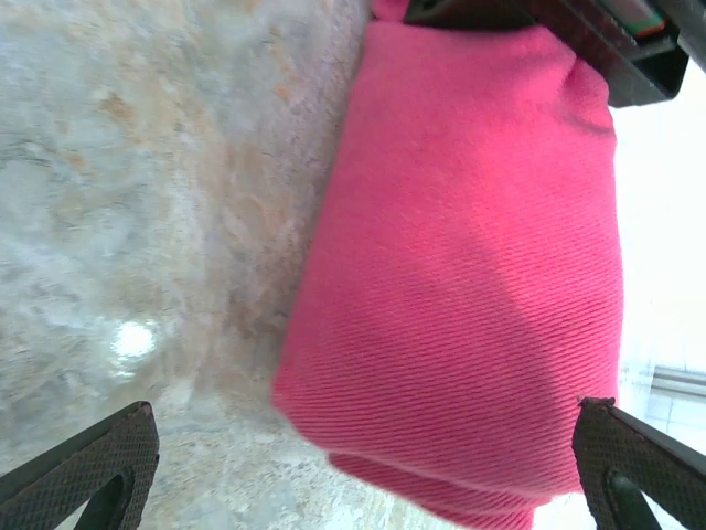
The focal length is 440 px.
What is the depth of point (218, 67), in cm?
14.1
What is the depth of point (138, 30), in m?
0.123
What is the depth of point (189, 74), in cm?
13.4
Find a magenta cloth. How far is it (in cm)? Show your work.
Position in the image: (400, 322)
Endpoints: (318, 228), (621, 308)
Size in pixels = sqrt((621 - 318)^2 + (308 - 228)^2) = 313 px
Real size ≈ 9.7 cm
Depth = focal length * real size / size in pixels = 440 * 9.7 / 313 = 13.6 cm
